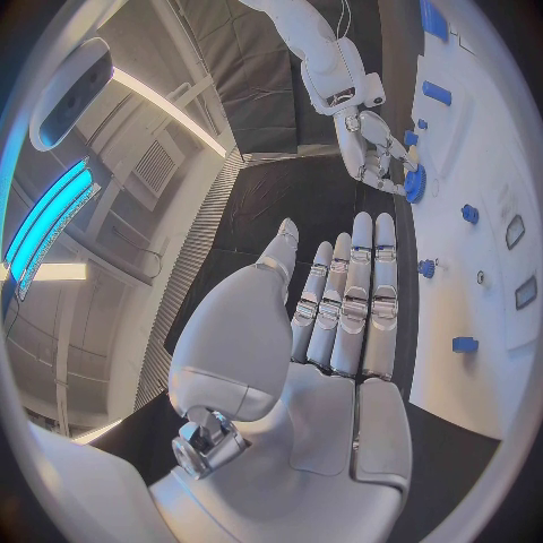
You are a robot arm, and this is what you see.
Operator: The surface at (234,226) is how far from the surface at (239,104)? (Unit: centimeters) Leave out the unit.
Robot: 81.9
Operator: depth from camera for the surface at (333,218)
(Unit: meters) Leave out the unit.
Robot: 0.808
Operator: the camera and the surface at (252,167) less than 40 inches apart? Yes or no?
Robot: No
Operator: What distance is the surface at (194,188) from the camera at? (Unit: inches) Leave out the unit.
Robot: 67.9
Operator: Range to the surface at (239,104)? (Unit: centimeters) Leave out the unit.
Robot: 91.6
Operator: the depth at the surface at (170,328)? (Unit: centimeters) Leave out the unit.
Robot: 102.9
